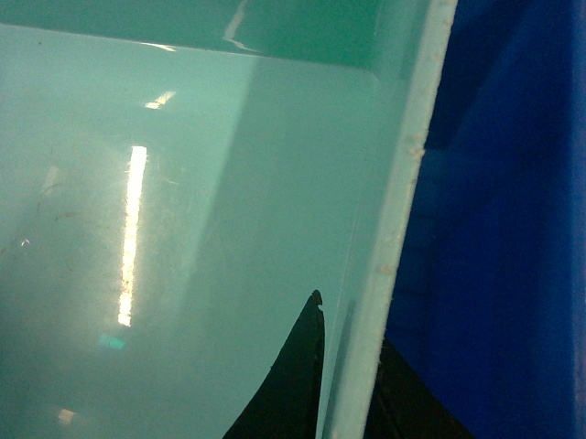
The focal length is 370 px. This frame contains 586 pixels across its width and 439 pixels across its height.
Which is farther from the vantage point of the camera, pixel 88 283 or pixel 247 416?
pixel 88 283

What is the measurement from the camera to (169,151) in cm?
16.8

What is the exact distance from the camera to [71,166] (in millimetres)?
173

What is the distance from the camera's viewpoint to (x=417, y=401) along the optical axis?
67 mm

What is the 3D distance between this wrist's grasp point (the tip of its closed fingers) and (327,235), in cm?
5.9

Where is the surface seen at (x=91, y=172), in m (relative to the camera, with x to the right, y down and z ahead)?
(-0.096, -0.025, 0.171)

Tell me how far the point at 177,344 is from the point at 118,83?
125 millimetres

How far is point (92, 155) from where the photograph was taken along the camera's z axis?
0.565ft

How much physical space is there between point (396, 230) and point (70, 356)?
15.7 centimetres

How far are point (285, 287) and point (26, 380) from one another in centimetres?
11.9

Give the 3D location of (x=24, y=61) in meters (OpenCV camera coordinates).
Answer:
(-0.135, -0.082, 0.183)

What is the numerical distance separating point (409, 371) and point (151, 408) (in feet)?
0.396

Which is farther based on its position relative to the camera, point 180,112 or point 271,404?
point 180,112

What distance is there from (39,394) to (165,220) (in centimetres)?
9.0

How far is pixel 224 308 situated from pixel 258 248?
0.029 m

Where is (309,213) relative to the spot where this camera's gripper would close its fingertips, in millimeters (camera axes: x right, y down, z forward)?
(-4, -28, 56)

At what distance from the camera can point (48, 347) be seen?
0.160 m

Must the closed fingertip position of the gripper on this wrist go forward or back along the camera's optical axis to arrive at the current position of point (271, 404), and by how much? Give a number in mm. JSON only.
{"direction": "back", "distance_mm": 36}

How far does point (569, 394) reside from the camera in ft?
0.342

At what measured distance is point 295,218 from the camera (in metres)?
0.157

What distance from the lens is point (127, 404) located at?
0.151 m

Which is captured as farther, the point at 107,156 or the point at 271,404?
the point at 107,156

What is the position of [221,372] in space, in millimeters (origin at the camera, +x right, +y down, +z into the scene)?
(-31, 60, 149)

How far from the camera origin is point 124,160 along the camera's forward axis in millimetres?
170

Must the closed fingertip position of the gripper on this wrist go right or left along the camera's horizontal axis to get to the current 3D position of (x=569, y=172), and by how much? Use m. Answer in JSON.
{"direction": "right", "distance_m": 0.084}
